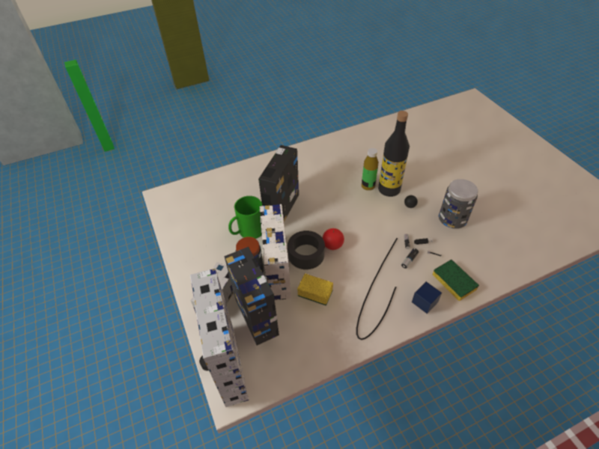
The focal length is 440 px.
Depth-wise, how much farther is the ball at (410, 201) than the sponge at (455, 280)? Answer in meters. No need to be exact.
0.2 metres
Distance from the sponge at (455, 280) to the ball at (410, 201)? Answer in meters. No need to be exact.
0.3 metres
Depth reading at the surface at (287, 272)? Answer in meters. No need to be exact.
1.1 metres
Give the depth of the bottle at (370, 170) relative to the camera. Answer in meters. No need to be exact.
1.4 metres
